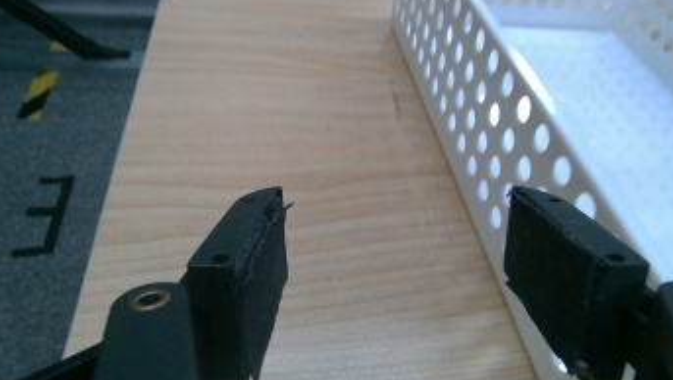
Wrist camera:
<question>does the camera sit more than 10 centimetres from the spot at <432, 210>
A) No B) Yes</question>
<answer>B) Yes</answer>
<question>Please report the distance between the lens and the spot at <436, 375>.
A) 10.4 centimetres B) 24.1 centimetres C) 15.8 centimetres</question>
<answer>C) 15.8 centimetres</answer>
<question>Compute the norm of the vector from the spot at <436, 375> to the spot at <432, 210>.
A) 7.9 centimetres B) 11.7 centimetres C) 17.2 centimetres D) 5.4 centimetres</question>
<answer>A) 7.9 centimetres</answer>
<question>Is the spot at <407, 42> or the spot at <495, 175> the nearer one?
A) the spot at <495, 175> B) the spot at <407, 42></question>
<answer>A) the spot at <495, 175></answer>
